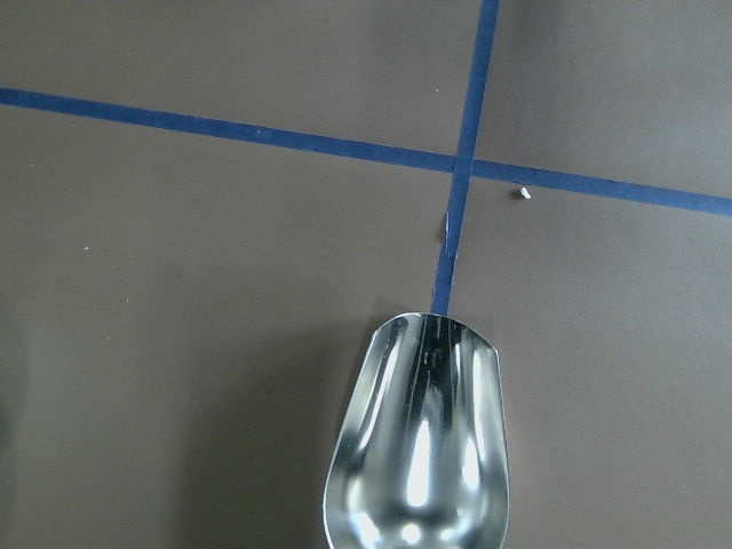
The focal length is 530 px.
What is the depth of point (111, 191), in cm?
31.8
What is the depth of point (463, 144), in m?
0.31
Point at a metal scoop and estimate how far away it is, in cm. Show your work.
Location: (416, 458)
Edge pixels: (340, 431), (504, 431)
Span in the image = 504 - 340 = 164 px
Physical span ≈ 9.2 cm
Distance from the camera = focal length × physical span / span in the image = 530 × 9.2 / 164 = 29.7 cm
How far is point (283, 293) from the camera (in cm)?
31.5
